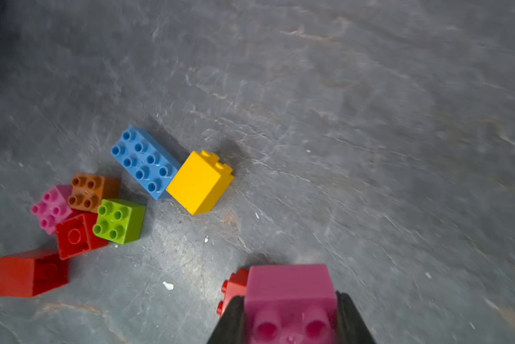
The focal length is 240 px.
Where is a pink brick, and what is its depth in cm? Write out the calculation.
Pixel: (50, 209)
Edges: (45, 192), (65, 218)
Apparent size = sqrt((65 - 45)^2 + (218 - 192)^2) = 33 px
True size ≈ 3.1 cm
Distance = focal length * true size / apparent size = 240 * 3.1 / 33 = 22.5 cm
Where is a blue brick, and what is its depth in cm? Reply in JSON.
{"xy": [137, 152], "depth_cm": 21.5}
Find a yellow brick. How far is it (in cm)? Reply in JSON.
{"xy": [198, 186], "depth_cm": 19.7}
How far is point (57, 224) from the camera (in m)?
0.221
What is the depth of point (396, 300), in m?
0.201
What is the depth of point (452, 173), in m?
0.202
